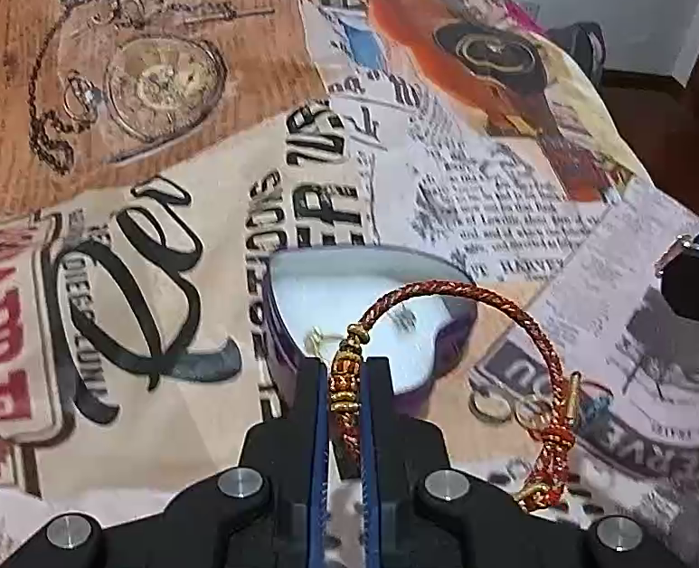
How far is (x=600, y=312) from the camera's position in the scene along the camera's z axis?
29.4cm

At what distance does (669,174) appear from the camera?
1588 millimetres

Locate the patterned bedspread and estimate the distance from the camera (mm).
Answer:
(165, 214), 329 mm

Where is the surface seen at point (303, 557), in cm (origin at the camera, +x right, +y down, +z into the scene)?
(-0.6, 3.9, 7.2)

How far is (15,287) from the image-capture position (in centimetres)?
25.4

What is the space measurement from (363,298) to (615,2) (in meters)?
1.935

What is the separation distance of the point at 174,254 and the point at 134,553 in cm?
26.0

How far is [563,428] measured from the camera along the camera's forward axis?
0.129 metres

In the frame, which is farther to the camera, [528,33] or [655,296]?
[528,33]

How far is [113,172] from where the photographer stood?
46.8cm

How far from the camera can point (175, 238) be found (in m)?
0.321

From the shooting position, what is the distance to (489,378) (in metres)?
0.259

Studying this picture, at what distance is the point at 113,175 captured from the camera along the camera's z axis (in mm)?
466

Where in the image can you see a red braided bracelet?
[473, 300]

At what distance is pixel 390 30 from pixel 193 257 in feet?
1.638

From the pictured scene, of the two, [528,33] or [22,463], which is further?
[528,33]

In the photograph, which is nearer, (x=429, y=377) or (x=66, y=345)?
(x=429, y=377)

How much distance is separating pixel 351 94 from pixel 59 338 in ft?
1.009

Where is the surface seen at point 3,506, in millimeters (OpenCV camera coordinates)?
(-134, 91, 174)
